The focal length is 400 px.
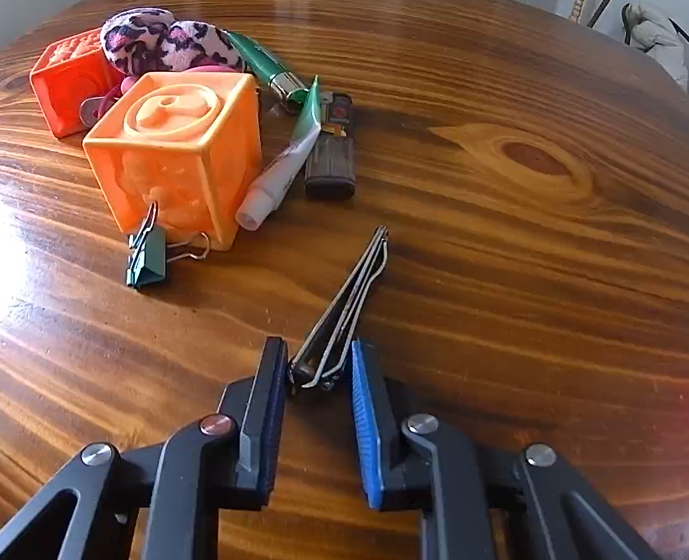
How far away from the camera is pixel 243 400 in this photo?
9.3 cm

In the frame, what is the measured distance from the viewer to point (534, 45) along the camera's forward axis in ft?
1.095

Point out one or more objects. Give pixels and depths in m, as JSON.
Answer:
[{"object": "slim dark metal clip", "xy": [347, 298], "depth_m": 0.143}, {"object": "orange cube", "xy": [177, 155], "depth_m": 0.119}, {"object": "green pen", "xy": [266, 66], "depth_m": 0.212}, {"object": "white tube", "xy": [286, 162], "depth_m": 0.169}, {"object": "teal binder clip", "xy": [148, 253], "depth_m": 0.137}, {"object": "wooden table", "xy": [517, 259], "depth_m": 0.166}]

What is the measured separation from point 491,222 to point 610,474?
125 millimetres

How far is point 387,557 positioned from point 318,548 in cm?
2.1

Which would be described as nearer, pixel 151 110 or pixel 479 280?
pixel 151 110

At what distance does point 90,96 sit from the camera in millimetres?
184

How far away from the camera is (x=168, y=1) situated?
1.205 feet

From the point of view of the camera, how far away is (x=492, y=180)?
0.194m

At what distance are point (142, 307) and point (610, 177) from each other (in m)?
0.273

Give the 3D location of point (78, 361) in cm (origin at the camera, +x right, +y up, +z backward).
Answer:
(-9.9, -3.3, -12.3)

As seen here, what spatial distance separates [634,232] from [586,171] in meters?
0.051

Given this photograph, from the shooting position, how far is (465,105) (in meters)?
0.236

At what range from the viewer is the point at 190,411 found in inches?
4.71

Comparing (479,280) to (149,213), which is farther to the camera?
(479,280)

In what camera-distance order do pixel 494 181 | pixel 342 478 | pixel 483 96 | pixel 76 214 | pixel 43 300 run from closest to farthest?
pixel 342 478 → pixel 43 300 → pixel 76 214 → pixel 494 181 → pixel 483 96

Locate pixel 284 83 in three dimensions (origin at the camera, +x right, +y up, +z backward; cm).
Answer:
(-3.4, 11.3, -20.8)

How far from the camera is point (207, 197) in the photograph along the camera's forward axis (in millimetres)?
132
